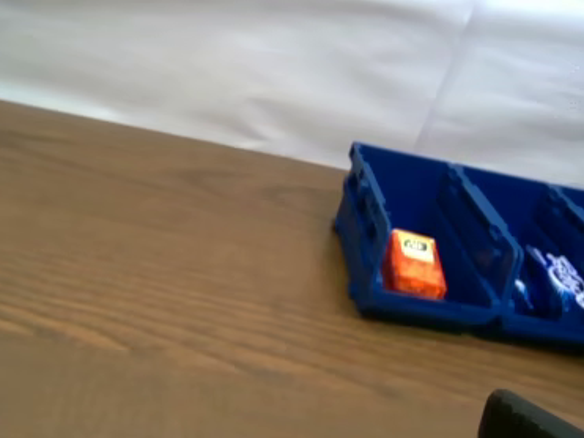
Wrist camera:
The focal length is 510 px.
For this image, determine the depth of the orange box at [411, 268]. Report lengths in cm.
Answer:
37.9
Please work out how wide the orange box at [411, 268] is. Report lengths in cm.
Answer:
4.2
